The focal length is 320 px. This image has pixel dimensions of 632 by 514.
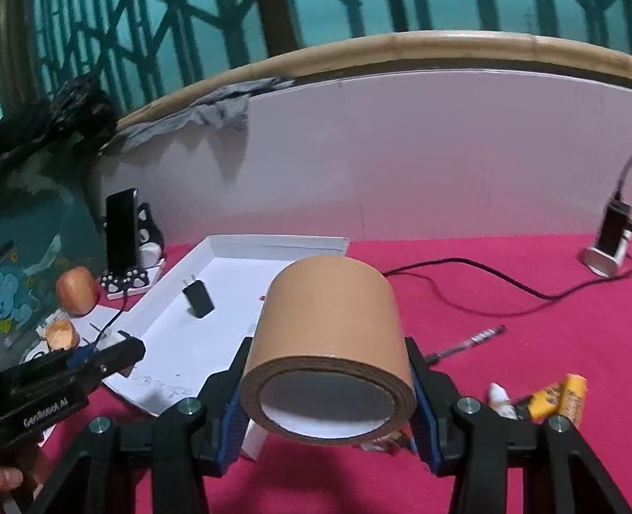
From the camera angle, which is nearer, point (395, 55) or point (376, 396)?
point (376, 396)

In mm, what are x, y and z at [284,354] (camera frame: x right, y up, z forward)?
(-8, -24, 76)

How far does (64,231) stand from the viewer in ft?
1.63

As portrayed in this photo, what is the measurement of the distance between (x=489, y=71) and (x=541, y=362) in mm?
355

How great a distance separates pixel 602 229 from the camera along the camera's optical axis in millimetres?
289

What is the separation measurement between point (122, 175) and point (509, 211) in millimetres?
702

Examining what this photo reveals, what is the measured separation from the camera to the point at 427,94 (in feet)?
1.19

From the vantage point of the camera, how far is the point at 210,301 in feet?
1.34

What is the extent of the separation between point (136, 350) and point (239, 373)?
0.503ft

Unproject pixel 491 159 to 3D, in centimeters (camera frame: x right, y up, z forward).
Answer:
(24.1, 13.6, 38.2)

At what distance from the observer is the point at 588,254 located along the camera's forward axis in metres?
0.32

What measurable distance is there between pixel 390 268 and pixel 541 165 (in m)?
0.27

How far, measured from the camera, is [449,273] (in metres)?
0.39

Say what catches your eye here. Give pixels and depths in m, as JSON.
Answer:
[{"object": "black charger", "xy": [198, 300], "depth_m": 0.394}, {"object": "white wall panel", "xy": [435, 143], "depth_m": 0.394}, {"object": "brown tape roll", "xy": [332, 325], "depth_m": 0.081}, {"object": "white tray", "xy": [274, 247], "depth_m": 0.485}]

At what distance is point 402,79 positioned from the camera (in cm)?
36.0

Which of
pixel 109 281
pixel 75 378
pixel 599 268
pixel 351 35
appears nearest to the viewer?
pixel 75 378

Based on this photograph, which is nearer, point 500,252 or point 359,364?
point 359,364

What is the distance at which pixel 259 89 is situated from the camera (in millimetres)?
422
